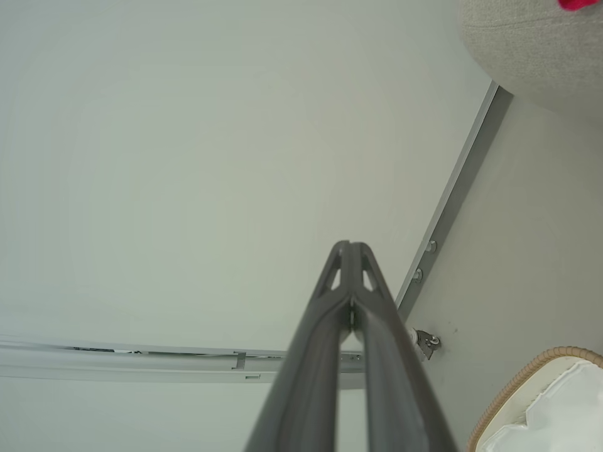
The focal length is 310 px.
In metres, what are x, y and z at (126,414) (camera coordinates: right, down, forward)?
(-0.364, 0.396, 0.680)

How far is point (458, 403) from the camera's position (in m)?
0.65

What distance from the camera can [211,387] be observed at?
0.76 meters

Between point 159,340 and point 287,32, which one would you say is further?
point 159,340

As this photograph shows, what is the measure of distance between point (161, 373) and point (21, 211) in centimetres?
44.9

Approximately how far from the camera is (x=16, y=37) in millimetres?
506

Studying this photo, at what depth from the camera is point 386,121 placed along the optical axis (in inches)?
23.83

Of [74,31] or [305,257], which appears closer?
[74,31]

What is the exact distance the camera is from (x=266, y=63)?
0.55m

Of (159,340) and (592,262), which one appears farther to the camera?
(159,340)

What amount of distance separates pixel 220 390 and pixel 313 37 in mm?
781

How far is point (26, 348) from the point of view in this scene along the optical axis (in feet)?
2.56

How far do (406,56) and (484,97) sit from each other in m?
0.19

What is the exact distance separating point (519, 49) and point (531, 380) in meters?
0.37

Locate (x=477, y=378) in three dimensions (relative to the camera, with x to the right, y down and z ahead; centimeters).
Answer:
(36.8, 32.3, 60.1)

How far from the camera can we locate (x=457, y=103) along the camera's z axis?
0.59 meters

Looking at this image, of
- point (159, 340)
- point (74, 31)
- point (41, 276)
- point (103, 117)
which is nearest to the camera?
point (74, 31)

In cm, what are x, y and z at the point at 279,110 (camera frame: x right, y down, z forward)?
(-4.0, -21.7, 58.9)

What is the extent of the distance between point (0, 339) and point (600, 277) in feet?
4.09

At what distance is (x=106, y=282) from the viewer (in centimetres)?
74.9

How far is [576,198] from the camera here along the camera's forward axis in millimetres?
441

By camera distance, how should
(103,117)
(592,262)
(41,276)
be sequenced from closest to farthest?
(592,262) → (103,117) → (41,276)

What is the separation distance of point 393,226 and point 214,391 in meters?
0.58
